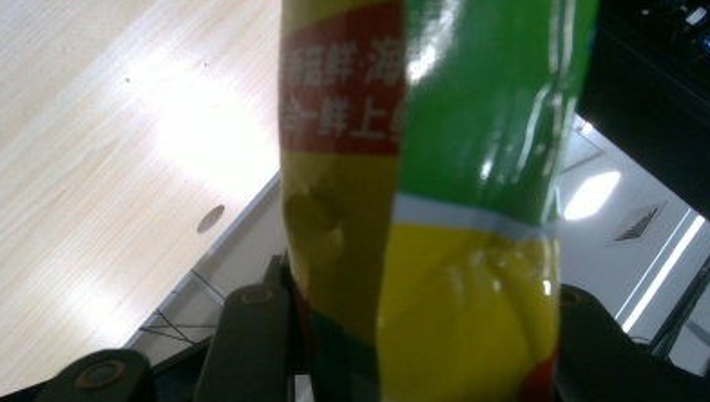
Which one is closer to the lens, the point at (42,328) or the snack bag at pixel (439,207), in this image?
Answer:
the snack bag at pixel (439,207)
Would the point at (241,28) be more than 20cm from the camera in this shot? Answer yes or no.
Answer:
yes
Depth of the point at (652,143) from the viewer, in centimeters?
Answer:
approximately 163.3cm
